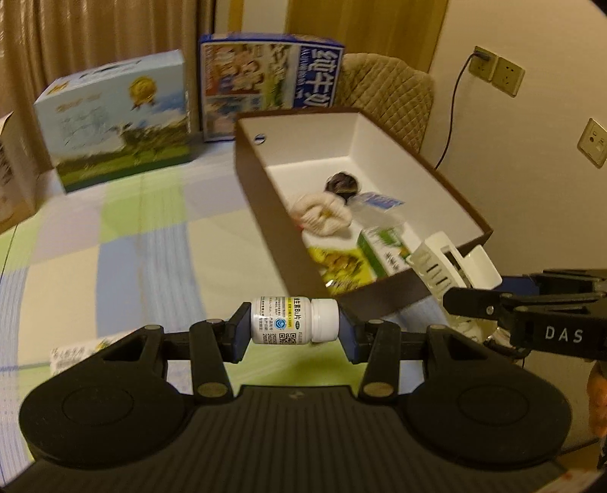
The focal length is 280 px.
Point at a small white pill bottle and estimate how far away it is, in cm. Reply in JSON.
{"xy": [279, 319], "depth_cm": 13.4}
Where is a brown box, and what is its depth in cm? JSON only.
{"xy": [306, 146], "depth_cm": 51.6}
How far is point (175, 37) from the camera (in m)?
0.947
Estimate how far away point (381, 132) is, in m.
0.463
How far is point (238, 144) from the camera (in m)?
0.420
